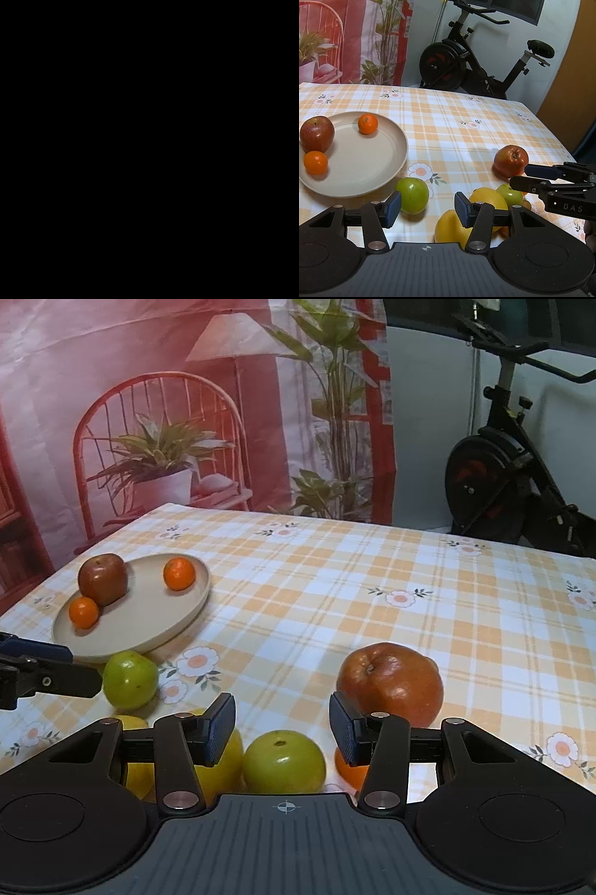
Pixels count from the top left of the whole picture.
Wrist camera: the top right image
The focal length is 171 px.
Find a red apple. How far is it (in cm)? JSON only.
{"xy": [316, 133], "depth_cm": 22.4}
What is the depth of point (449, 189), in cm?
26.6
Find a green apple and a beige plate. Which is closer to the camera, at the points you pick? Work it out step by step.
Green apple: at (413, 195), depth ≈ 20.1 cm
Beige plate: at (366, 169), depth ≈ 25.9 cm
Comparison: 20.1 < 25.9
Closer to the camera: green apple
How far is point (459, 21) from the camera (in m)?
1.026
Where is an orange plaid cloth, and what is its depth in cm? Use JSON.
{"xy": [453, 127], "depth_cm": 38.9}
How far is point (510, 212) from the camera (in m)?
0.088
